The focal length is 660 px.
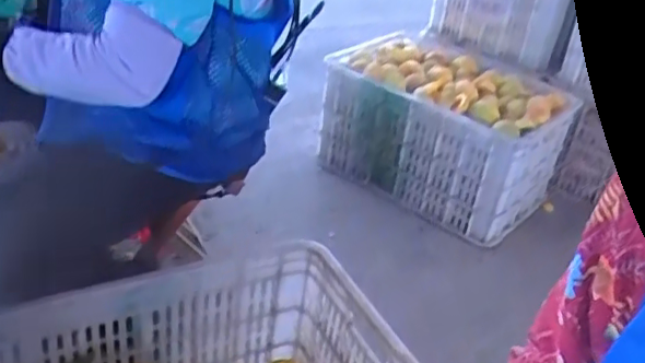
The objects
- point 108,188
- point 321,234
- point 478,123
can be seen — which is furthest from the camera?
point 321,234

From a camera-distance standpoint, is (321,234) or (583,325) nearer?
(583,325)

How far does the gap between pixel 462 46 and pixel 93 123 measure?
101.4 cm

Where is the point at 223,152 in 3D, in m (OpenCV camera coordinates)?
(-0.158, -0.046, 1.055)

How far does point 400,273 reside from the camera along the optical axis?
1541 mm

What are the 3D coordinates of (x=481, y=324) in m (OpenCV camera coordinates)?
(0.389, 0.349, 1.615)

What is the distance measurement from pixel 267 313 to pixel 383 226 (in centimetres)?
59.9

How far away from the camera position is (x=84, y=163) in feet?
3.177

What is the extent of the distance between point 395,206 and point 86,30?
0.897 meters

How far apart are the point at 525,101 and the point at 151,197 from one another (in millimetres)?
879

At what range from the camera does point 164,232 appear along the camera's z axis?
1.140 m

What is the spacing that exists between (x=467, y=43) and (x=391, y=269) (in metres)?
0.602

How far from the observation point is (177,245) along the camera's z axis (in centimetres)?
135.5

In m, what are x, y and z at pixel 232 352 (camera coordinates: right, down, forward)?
(-0.142, 0.269, 1.039)

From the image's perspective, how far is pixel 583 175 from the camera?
65.38 inches

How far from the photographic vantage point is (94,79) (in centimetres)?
91.2

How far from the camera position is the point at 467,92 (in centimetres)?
147.4

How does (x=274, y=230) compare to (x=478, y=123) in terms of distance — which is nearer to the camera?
(x=478, y=123)

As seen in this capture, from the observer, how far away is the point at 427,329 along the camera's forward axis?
1553mm

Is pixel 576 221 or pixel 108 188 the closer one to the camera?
pixel 108 188

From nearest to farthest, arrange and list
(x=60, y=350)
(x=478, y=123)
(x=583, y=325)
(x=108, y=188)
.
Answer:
(x=583, y=325) < (x=60, y=350) < (x=108, y=188) < (x=478, y=123)

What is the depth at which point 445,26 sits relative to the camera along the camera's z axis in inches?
66.12

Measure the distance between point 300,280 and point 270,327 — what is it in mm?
110
